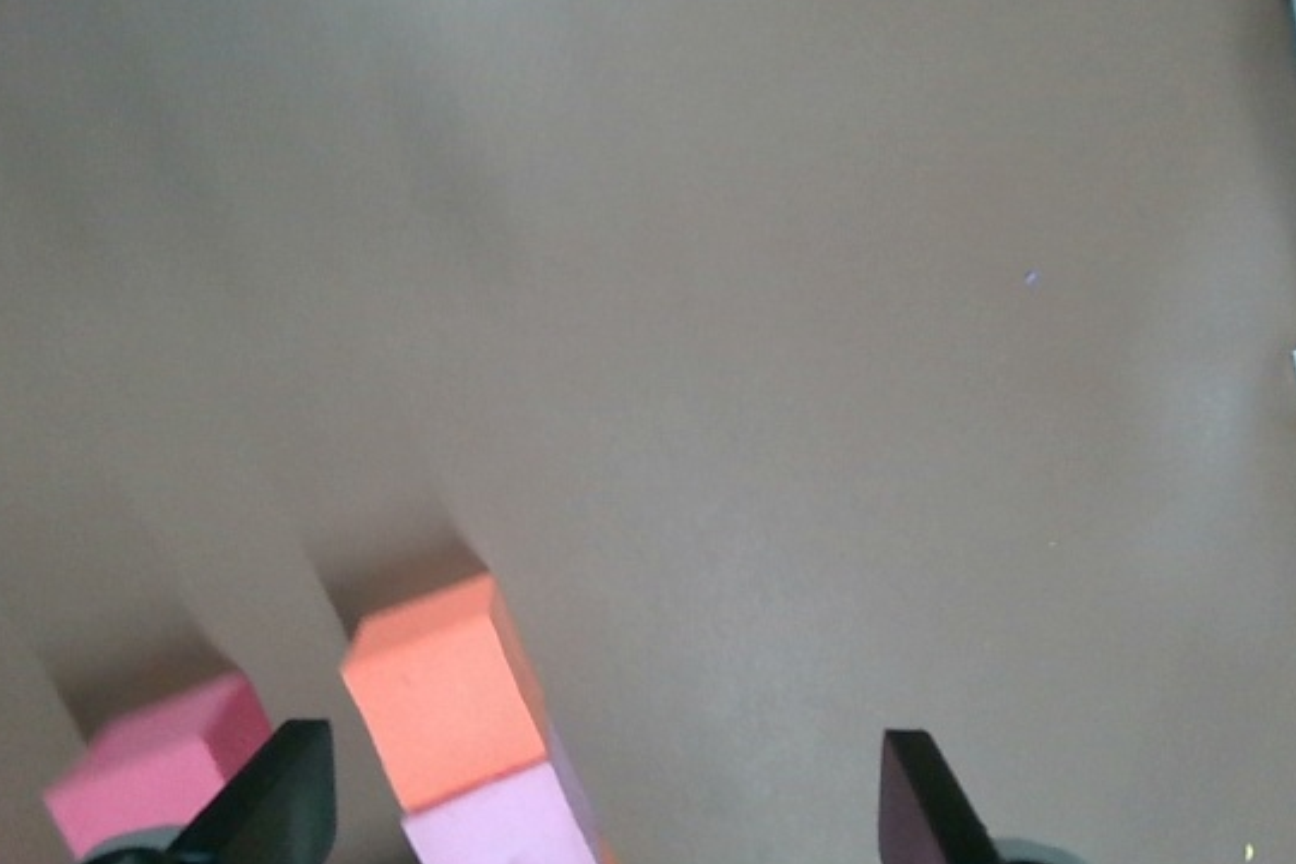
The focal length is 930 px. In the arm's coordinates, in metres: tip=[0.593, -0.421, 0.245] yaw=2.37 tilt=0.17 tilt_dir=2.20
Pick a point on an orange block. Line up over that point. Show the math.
Orange block: pixel (438, 673)
Spot straight below the gripper: (550, 503)
Gap right in the image ~ -0.047 m
Gap up in the image ~ -0.051 m
Image right, in the arm's axes = (cos(yaw), sin(yaw)) = (cos(2.37), sin(2.37)) = (-0.717, 0.697)
Image up, in the arm's axes = (-sin(yaw), cos(yaw)) = (-0.697, -0.717)
Move = gap right * image right + gap up * image up = -0.047 * (-0.717, 0.697) + (-0.051) * (-0.697, -0.717) = (0.069, 0.004) m
Goal = tip + move = (0.593, -0.421) + (0.069, 0.004) = (0.662, -0.417) m
Length of the move = sqrt(0.069**2 + 0.004**2) = 0.069 m
Lined up before moving (within 0.02 m)? 0.069 >= 0.02, so no
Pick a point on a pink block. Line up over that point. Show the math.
Pink block: pixel (166, 757)
Spot straight below the gripper: (550, 503)
Gap right in the image ~ -0.146 m
Gap up in the image ~ -0.076 m
Image right, in the arm's axes = (cos(yaw), sin(yaw)) = (cos(2.37), sin(2.37)) = (-0.717, 0.697)
Image up, in the arm's axes = (-sin(yaw), cos(yaw)) = (-0.697, -0.717)
Move = gap right * image right + gap up * image up = -0.146 * (-0.717, 0.697) + (-0.076) * (-0.697, -0.717) = (0.158, -0.047) m
Goal = tip + move = (0.593, -0.421) + (0.158, -0.047) = (0.751, -0.468) m
Length of the move = sqrt(0.158**2 + (-0.047)**2) = 0.165 m
Lined up before moving (within 0.02 m)? 0.165 >= 0.02, so no
